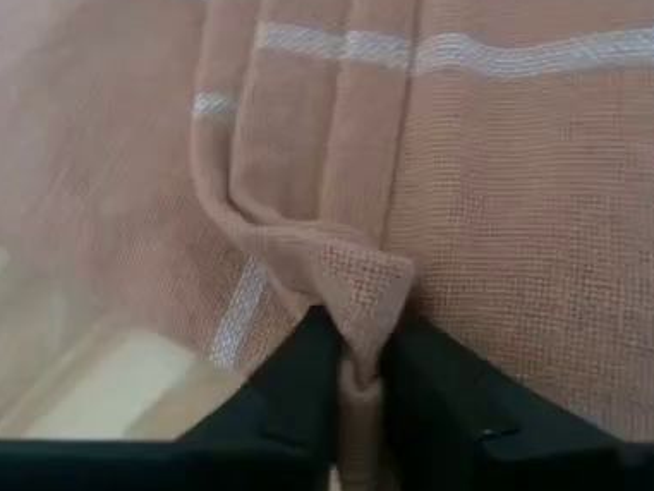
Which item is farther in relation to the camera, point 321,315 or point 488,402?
point 321,315

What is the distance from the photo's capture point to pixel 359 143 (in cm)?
12.1

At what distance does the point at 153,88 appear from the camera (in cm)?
14.2

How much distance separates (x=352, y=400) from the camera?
0.291 ft

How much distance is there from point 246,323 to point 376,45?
0.227 ft

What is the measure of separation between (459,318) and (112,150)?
0.094 metres

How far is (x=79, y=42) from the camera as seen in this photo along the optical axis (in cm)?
14.9

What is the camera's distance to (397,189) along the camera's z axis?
0.116m

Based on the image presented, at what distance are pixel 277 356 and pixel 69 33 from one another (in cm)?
12.2

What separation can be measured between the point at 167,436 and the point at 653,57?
0.130m

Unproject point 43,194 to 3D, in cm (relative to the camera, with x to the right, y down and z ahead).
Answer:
(-7.3, -1.3, 13.9)

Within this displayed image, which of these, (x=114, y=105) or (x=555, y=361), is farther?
(x=114, y=105)

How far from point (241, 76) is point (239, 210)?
3.5 centimetres

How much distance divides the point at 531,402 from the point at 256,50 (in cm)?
10.2

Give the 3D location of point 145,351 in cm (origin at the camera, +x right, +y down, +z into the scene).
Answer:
(-4.6, 2.6, 13.7)

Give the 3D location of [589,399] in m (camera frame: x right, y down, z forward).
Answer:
(0.045, 0.026, 0.097)

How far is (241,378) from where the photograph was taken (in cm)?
12.8

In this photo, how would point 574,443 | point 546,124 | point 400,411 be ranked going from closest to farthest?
point 574,443 → point 400,411 → point 546,124

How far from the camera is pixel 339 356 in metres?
0.087

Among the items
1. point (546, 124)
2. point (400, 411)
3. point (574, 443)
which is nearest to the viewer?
point (574, 443)

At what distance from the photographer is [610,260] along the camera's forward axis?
0.326 ft

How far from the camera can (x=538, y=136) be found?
0.111m

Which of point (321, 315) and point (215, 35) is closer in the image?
point (321, 315)
